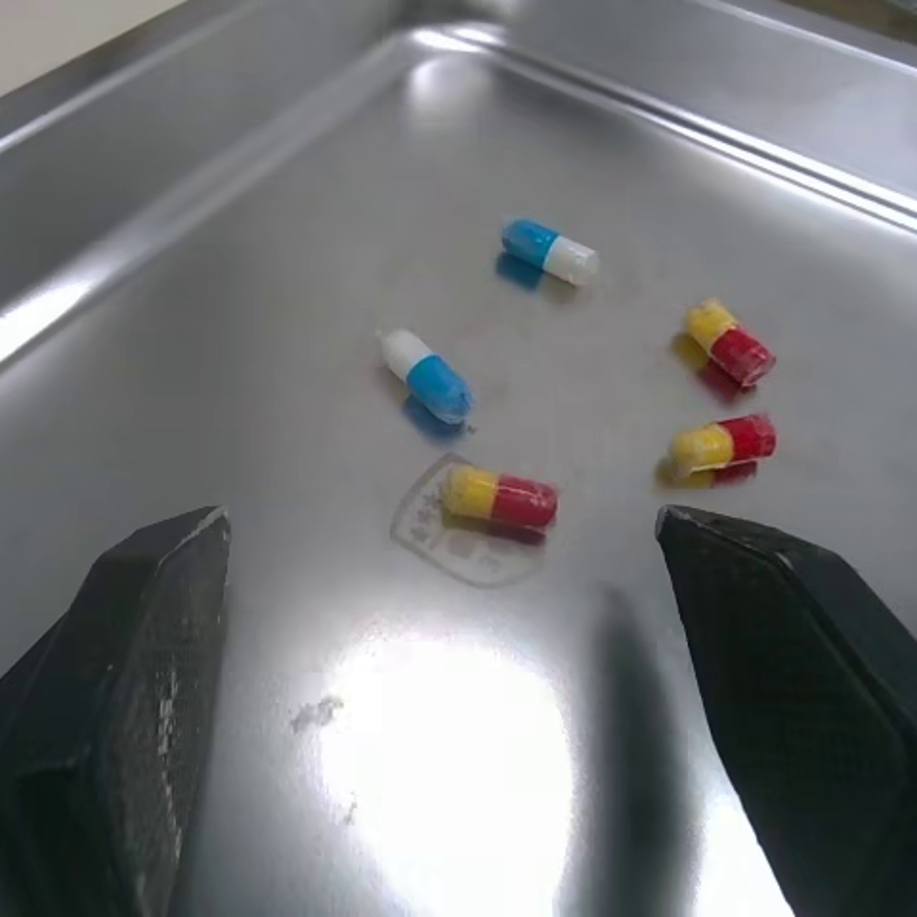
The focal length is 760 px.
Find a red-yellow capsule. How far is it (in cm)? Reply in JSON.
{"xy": [723, 444], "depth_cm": 12.5}
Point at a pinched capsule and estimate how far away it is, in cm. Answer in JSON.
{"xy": [715, 329], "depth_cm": 14.2}
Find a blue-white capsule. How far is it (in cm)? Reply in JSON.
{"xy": [528, 239], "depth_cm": 15.4}
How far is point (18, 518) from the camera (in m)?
0.114
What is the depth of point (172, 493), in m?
0.119
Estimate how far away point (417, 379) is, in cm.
13.1
